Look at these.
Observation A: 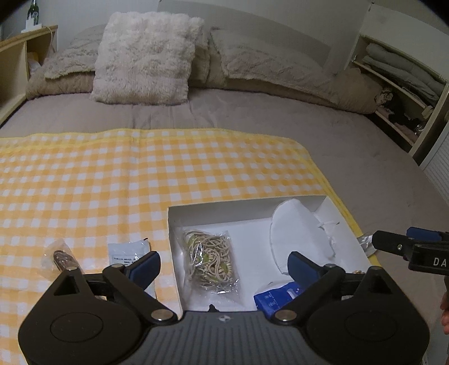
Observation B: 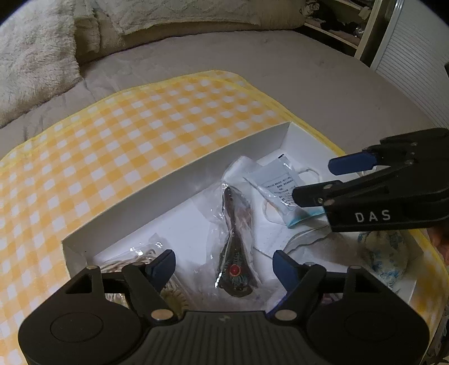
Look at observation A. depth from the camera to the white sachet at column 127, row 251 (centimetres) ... 27.9
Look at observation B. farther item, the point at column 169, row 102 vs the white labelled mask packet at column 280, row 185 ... point at column 169, row 102
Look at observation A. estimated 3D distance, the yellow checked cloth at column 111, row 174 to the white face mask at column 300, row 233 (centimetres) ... 37.4
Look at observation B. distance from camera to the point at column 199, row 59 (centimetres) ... 47.9
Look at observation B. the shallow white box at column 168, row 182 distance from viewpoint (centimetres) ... 20.0
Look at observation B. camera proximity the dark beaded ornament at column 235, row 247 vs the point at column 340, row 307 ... point at column 340, row 307
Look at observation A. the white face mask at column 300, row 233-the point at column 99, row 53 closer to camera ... white face mask at column 300, row 233
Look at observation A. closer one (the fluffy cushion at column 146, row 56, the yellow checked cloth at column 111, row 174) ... yellow checked cloth
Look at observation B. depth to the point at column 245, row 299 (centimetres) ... 17.8
